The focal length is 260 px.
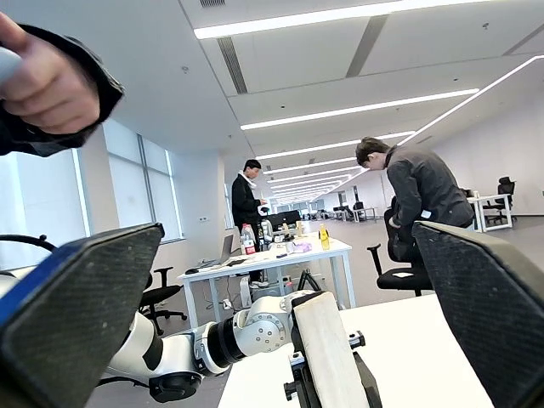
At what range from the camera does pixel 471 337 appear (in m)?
0.07

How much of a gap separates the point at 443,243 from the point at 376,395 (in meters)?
0.19

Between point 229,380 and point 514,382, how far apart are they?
616 mm

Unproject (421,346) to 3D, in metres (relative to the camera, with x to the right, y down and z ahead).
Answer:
(0.299, 0.283, 0.561)

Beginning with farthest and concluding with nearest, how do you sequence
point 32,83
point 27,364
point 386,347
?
point 386,347 > point 32,83 > point 27,364

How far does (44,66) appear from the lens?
0.613 ft

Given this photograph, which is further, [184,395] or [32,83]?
[184,395]

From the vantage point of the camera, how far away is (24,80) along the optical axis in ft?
0.60

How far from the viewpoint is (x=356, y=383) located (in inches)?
7.96

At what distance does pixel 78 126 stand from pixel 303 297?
25.3 centimetres

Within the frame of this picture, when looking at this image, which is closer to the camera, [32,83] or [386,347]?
[32,83]

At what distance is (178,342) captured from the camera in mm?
353

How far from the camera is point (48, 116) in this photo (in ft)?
0.69

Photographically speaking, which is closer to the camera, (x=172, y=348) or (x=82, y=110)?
(x=82, y=110)

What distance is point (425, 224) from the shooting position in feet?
0.29

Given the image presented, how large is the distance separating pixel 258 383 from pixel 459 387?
1.183 ft

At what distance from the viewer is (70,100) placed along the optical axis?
0.698 feet

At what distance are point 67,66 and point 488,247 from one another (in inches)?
11.51

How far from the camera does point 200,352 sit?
0.35 meters

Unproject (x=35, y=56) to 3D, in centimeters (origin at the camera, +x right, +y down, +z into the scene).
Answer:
(-17.9, -11.5, 18.3)

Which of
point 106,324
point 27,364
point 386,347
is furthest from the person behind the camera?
point 386,347

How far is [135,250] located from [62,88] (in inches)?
8.38

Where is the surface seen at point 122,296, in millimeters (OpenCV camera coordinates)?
(-44, 22, 72)
